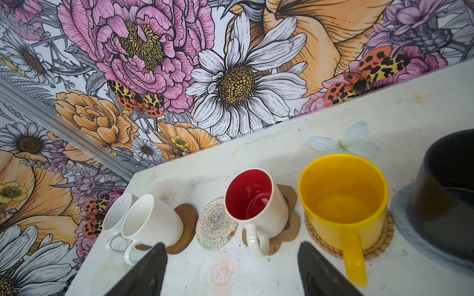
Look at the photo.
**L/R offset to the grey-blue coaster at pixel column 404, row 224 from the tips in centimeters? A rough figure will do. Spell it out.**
right by twenty-two centimetres

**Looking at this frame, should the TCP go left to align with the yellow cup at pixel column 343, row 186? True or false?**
false

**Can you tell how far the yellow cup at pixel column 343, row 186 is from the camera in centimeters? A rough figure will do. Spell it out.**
twenty-three centimetres

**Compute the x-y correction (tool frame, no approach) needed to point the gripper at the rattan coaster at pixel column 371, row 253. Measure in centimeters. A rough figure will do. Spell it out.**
right by eighteen centimetres, down by eleven centimetres

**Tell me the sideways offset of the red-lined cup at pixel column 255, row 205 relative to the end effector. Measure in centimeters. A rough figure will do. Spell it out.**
right by five centimetres

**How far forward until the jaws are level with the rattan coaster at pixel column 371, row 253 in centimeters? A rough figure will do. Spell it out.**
seven centimetres

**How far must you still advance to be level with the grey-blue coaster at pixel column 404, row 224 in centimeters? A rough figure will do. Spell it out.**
nine centimetres

